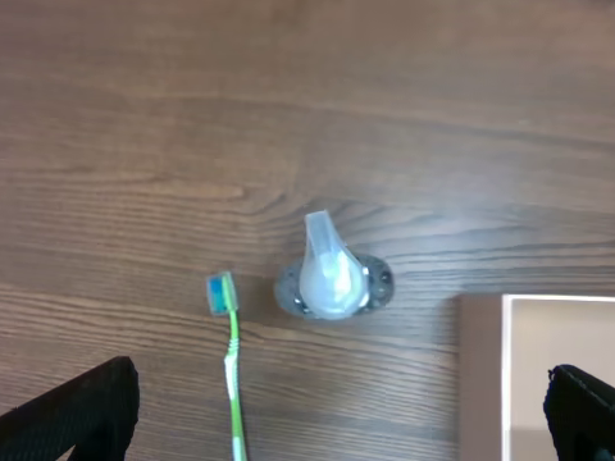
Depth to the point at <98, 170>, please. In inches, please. 16.3 in
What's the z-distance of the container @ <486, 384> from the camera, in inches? 11.4 in
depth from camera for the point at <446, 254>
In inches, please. 14.9 in
